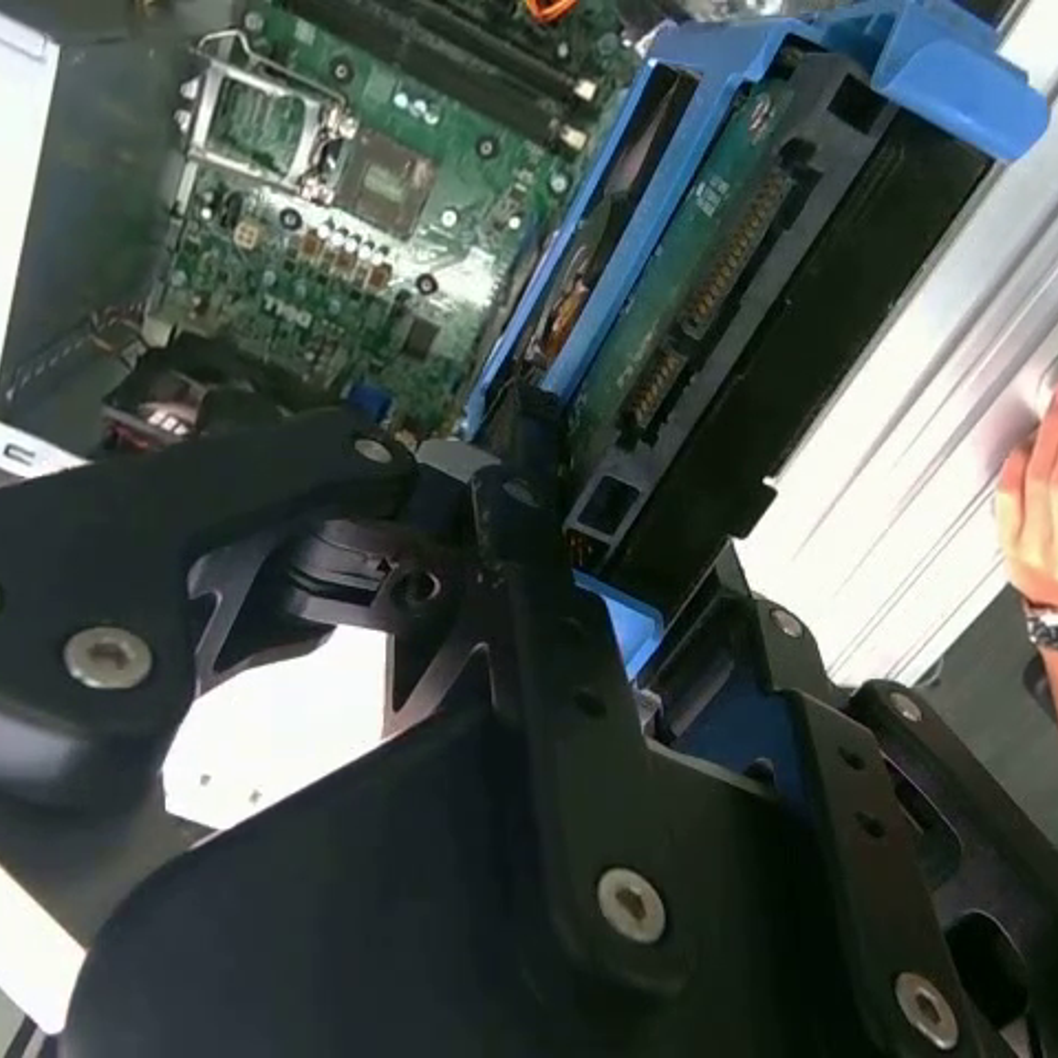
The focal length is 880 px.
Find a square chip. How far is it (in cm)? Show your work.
Position in the image: (384, 186)
Edges: (344, 163), (423, 202)
Apparent size = √((423 − 344)² + (202 − 163)²) = 88 px
Actual size ≈ 4.2 cm
Distance = focal length × actual size ÷ apparent size = 880 × 4.2 ÷ 88 = 42.0 cm
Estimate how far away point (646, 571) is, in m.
0.13
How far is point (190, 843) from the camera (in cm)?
6.7
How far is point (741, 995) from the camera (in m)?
0.07
